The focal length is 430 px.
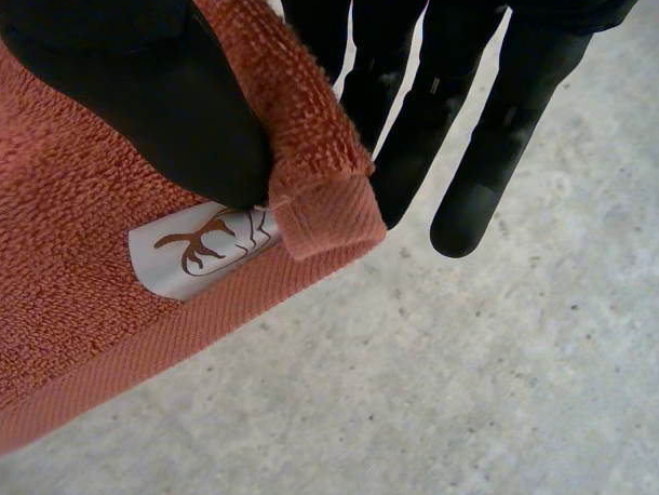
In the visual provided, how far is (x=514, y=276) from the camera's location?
63.3cm

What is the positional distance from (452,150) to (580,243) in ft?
0.86

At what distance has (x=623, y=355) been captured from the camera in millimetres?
672

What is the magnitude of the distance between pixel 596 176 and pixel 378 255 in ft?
1.38

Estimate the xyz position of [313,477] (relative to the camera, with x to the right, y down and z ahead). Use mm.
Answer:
(-19, 278, 514)

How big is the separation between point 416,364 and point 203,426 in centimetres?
27.8

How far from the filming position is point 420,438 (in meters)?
0.56

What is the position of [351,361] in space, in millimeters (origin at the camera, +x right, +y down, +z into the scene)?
(28, 146, 546)

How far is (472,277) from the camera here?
61.3 centimetres

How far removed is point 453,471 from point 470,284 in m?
0.25

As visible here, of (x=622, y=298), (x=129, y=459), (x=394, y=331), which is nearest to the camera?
(x=129, y=459)

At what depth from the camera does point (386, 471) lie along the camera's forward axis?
0.54m

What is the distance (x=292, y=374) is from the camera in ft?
1.71

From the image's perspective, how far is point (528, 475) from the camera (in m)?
0.60

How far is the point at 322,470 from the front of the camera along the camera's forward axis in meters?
0.52

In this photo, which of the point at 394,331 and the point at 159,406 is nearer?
the point at 159,406
